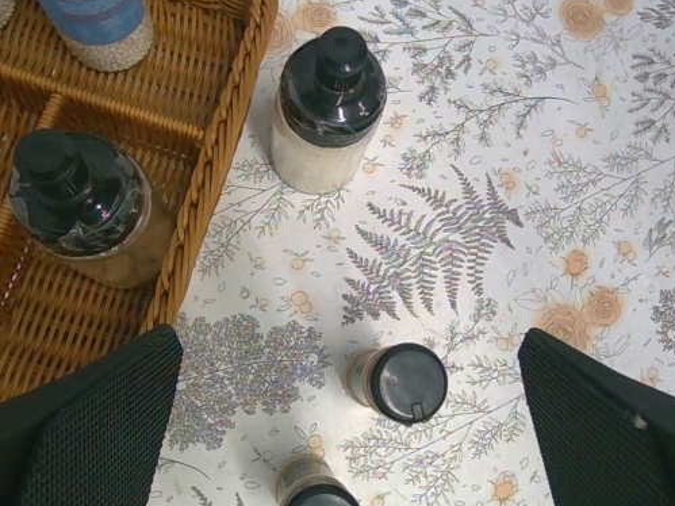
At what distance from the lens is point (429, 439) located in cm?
39.6

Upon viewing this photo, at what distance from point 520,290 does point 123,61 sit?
1.046 ft

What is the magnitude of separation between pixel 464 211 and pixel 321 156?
0.455 ft

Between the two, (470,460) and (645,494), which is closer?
(645,494)

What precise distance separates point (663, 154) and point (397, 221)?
0.235 m

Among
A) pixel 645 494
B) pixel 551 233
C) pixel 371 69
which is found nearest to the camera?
pixel 645 494

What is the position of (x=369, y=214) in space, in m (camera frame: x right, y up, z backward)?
(0.024, 0.028, -0.420)

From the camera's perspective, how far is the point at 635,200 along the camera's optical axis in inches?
17.83

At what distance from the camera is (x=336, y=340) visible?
0.400 m

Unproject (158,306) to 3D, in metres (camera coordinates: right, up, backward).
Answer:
(-0.100, -0.030, -0.329)

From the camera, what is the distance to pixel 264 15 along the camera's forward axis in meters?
0.368

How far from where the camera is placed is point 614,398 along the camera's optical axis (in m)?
0.095

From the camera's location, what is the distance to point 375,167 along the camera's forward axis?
0.427m

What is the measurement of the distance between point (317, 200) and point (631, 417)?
33.9 cm

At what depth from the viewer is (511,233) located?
0.433 m

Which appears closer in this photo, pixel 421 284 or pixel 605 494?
pixel 605 494

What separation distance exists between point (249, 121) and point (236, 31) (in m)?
0.063

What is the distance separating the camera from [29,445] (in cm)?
8.1

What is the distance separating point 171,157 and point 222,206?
4.7 cm

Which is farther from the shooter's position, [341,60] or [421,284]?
[421,284]

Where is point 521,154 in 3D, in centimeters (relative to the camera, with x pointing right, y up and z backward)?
(14.3, 7.6, -44.6)

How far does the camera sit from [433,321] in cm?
41.2

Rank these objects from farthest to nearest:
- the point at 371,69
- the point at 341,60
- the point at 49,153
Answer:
the point at 371,69, the point at 341,60, the point at 49,153
